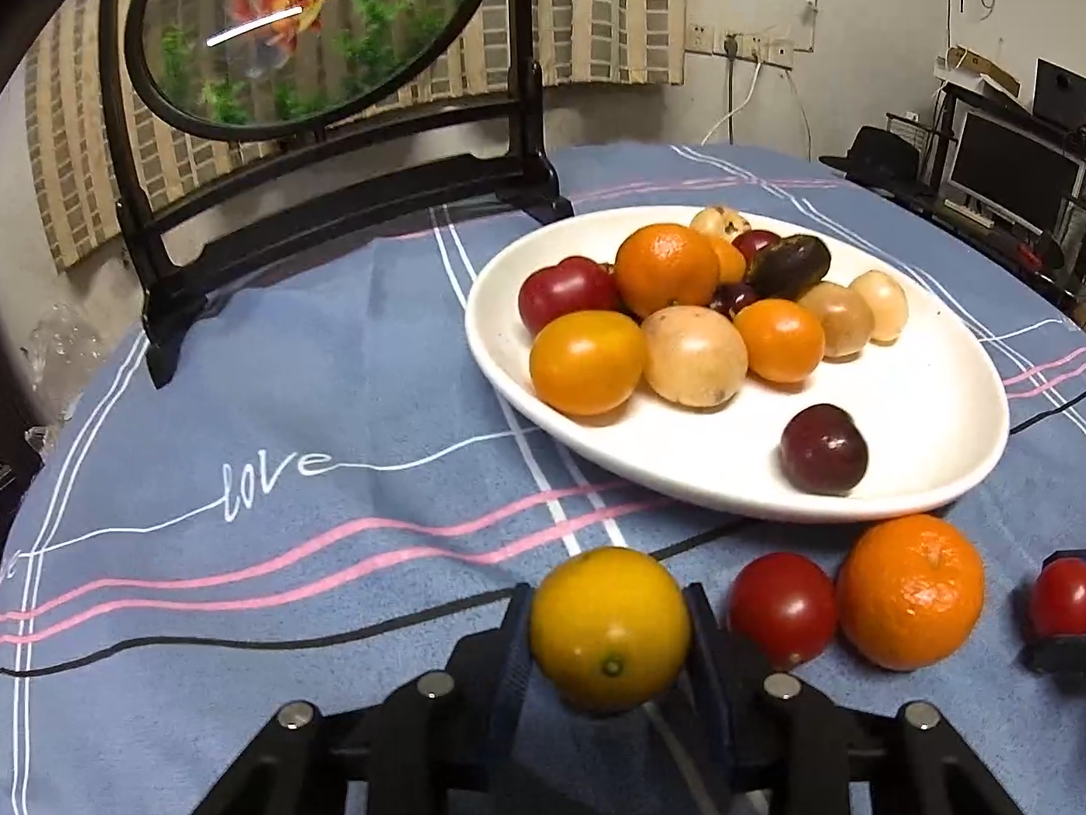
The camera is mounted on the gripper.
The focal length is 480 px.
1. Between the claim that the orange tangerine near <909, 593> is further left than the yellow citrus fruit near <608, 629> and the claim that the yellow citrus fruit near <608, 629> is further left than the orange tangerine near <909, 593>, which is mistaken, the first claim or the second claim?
the first claim
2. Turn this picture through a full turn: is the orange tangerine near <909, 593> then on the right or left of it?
right
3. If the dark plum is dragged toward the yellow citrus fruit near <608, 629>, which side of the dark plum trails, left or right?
right
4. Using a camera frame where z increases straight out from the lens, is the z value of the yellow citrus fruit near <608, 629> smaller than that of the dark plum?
yes
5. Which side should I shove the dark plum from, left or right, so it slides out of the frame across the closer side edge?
left
